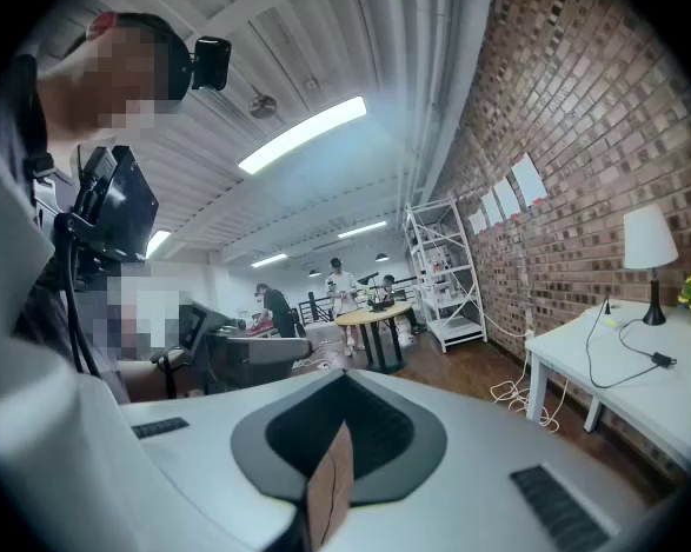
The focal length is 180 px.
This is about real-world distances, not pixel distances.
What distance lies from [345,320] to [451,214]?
6.757 feet

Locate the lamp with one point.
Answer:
[649,241]

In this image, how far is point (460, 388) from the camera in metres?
1.217

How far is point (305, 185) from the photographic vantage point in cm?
280.4

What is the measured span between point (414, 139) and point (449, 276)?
2301 mm

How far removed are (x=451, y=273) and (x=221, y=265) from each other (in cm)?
547.3

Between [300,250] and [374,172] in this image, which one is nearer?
[374,172]

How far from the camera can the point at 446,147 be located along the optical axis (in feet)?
5.383

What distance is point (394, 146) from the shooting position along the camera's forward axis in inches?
88.78

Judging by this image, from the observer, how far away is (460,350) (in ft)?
6.117

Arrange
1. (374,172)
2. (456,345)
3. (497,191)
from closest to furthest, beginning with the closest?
1. (497,191)
2. (456,345)
3. (374,172)

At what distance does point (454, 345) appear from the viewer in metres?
2.023

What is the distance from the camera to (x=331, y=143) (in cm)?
199.6

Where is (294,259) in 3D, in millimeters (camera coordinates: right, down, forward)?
(-1444, -472, 4937)

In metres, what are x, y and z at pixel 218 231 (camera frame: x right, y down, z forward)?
(-2.782, -0.988, 3.348)

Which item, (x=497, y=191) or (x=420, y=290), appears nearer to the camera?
(x=497, y=191)

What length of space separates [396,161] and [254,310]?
492.5cm

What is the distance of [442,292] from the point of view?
6.928 ft
